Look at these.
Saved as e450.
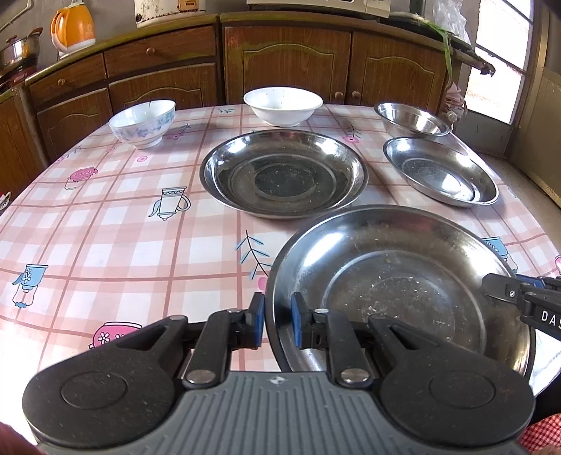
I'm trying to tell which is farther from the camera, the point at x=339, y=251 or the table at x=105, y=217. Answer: the table at x=105, y=217
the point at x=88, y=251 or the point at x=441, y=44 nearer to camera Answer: the point at x=88, y=251
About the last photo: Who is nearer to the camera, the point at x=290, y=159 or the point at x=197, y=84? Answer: the point at x=290, y=159
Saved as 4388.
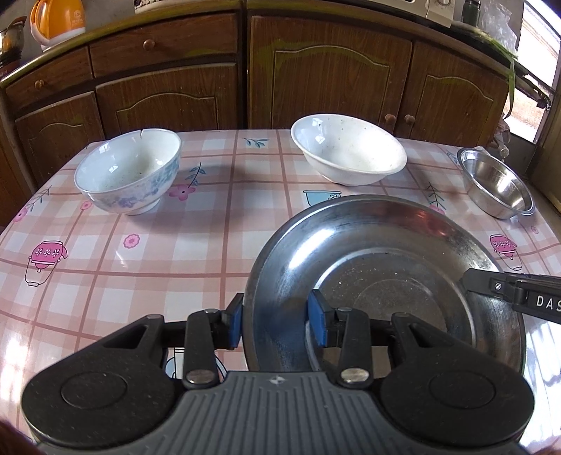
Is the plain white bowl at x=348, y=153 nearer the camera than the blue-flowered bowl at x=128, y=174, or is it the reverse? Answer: the blue-flowered bowl
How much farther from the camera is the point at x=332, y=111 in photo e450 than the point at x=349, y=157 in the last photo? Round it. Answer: 8 inches
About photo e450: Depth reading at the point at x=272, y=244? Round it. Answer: 11 inches
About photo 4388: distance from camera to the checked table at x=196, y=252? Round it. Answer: 10 inches
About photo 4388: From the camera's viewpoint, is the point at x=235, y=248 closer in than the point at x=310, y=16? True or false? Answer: true
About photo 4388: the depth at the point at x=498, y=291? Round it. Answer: 5 inches
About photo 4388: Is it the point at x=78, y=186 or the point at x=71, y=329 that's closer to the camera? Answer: the point at x=71, y=329
